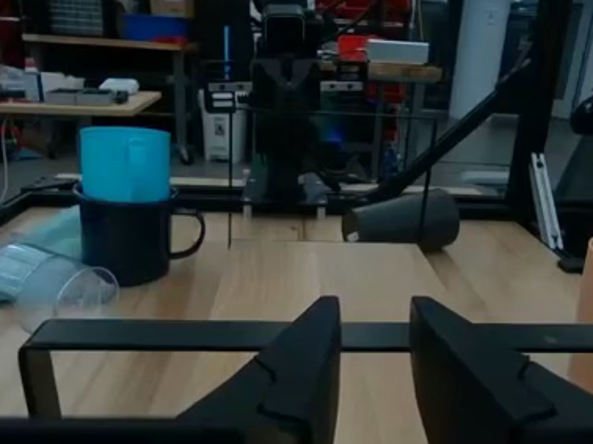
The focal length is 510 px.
How far is the dark cup at <126, 226> displaced sideways from the gripper fingers, in inches?
Answer:
left: 8.5 in
Advance the TCP 10 in along its approach direction: would it remain short of the dark cup at <126, 226>? Answer yes or no.
Answer:
yes
